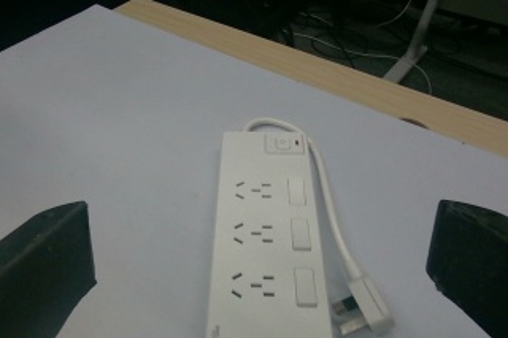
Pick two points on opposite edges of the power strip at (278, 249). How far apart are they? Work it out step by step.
True size ≈ 8.3 cm
Edge pixels: (215, 249), (321, 249)
Size in pixels = 321 - 215 = 106 px
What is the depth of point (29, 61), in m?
0.49
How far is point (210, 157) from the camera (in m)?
0.37
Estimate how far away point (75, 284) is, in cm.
7.8
